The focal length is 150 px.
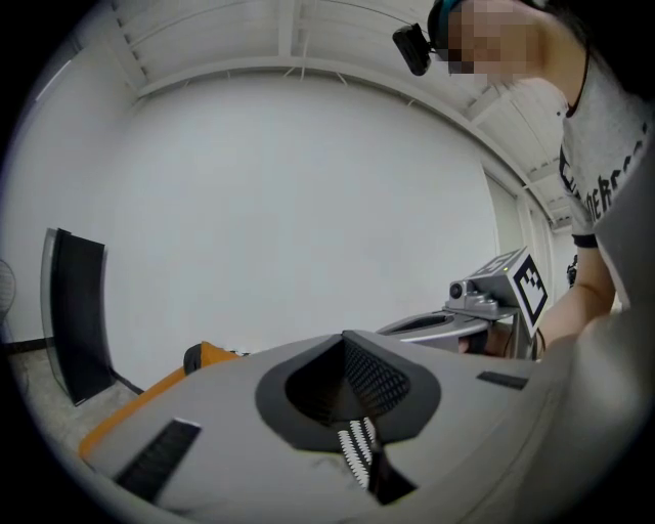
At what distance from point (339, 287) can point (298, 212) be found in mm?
432

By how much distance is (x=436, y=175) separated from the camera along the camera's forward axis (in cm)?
99.1

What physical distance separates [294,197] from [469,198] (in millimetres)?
1448

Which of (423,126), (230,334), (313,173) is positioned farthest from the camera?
(423,126)

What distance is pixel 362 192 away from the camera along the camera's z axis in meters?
0.846

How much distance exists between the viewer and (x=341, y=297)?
748 mm

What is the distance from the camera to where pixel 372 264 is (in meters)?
0.799

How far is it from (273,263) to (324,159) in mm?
677

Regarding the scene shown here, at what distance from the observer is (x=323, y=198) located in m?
0.799

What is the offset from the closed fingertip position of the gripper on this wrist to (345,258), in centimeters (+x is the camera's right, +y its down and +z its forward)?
(5.8, -5.7, 66.8)

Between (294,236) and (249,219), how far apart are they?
0.252 meters

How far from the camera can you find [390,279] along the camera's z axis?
0.806 m

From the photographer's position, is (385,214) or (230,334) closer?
(230,334)

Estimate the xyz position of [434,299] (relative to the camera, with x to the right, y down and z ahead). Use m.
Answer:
(0.624, 0.247, 0.833)

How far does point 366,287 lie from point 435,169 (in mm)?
1101

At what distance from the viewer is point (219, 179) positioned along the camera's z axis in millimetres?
709

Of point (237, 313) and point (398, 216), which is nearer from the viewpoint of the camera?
point (237, 313)

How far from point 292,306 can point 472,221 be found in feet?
4.901

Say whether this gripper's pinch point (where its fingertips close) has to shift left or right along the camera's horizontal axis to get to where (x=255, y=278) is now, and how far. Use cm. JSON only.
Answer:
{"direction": "left", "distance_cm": 37.4}

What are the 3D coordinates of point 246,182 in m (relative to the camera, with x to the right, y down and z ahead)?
(-0.475, -0.422, 0.737)

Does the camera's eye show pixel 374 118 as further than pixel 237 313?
Yes

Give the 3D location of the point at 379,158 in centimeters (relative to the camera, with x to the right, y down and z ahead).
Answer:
(31.2, -67.7, 90.4)

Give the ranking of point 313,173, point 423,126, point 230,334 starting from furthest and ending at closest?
point 423,126 > point 313,173 > point 230,334

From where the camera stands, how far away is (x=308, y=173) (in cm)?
80.3

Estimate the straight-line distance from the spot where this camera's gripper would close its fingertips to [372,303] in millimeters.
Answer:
708

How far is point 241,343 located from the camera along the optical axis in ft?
2.055

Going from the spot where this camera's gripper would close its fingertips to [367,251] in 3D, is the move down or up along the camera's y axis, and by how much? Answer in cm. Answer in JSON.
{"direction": "up", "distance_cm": 9.6}
